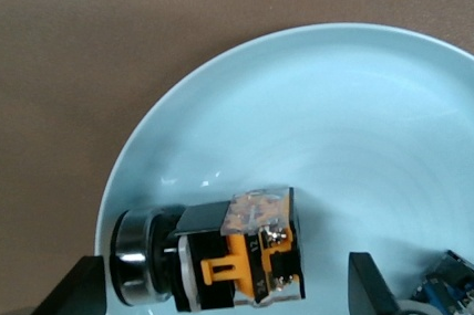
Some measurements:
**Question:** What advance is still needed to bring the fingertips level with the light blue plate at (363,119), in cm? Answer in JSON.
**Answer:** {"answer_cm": 1.1}

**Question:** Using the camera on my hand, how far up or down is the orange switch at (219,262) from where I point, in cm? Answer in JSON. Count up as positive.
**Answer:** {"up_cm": 1.0}

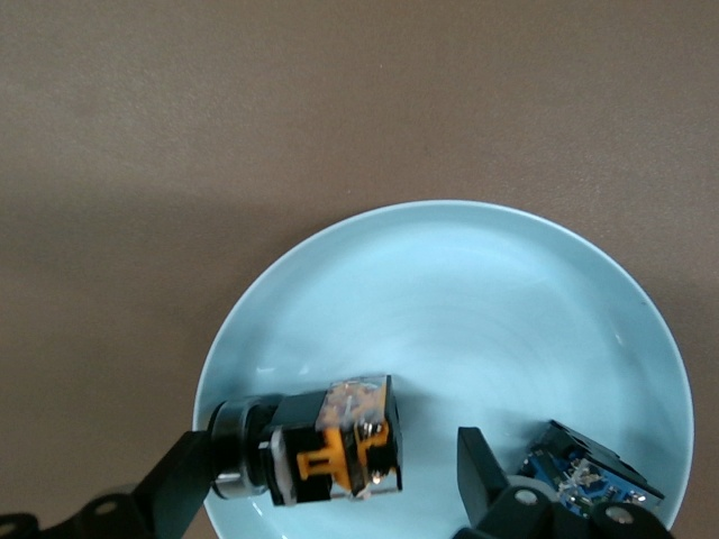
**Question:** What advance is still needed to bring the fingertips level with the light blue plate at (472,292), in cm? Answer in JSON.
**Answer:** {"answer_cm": 1.1}

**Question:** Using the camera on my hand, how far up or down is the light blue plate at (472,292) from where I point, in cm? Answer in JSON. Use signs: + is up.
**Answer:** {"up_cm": 5.4}

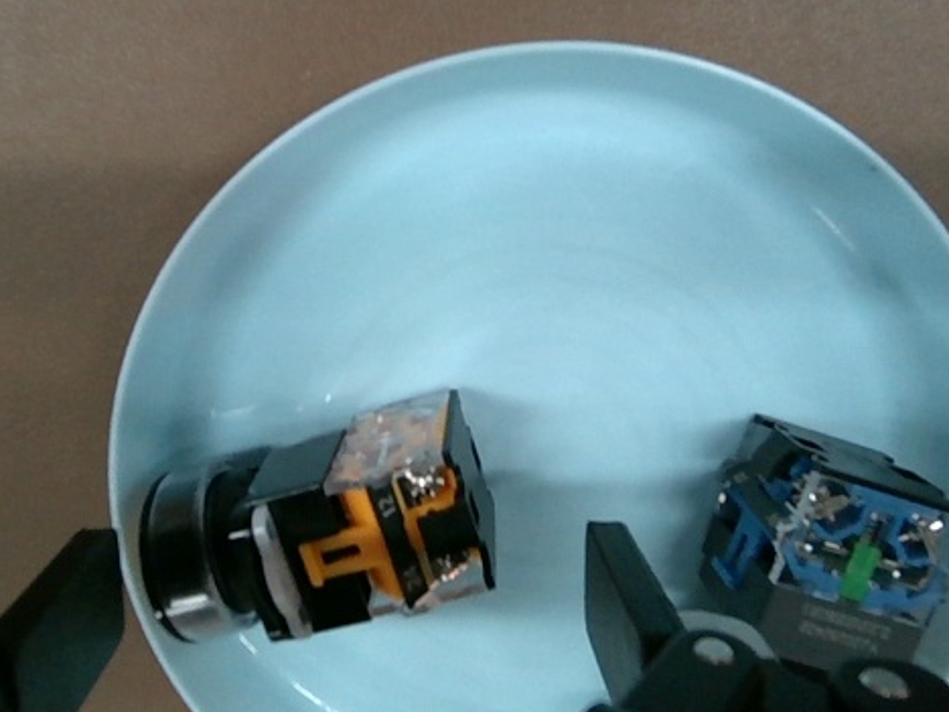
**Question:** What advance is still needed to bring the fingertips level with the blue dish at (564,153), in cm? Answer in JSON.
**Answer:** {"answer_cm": 0.9}

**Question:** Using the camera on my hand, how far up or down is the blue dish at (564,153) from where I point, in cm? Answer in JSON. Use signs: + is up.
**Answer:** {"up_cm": 8.1}

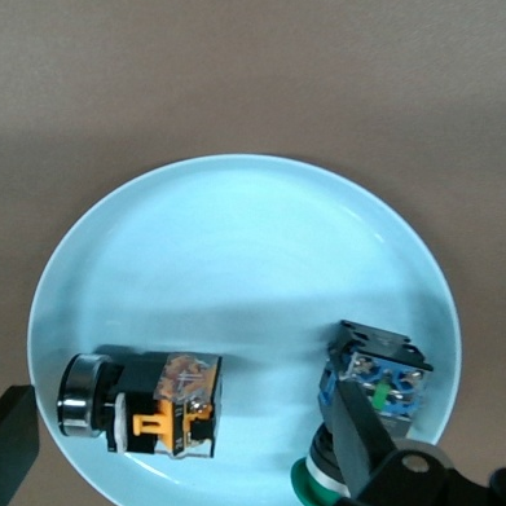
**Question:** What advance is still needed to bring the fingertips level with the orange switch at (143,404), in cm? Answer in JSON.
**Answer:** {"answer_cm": 3.8}

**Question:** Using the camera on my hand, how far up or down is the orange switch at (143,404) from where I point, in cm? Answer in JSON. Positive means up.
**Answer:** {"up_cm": -2.3}

